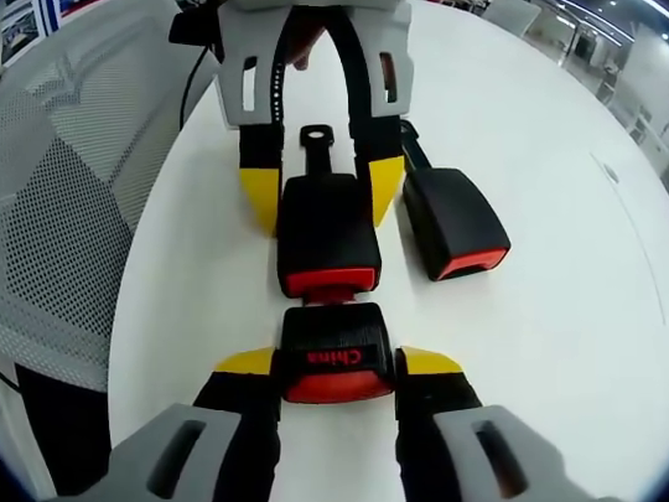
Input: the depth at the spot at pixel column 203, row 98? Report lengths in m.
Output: 0.246 m
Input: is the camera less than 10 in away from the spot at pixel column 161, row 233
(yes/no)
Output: yes
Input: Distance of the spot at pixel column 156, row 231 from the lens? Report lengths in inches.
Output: 6.3 in
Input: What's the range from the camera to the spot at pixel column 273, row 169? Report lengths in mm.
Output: 121 mm
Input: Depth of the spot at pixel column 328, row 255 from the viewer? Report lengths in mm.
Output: 120 mm
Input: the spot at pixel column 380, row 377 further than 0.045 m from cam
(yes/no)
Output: yes
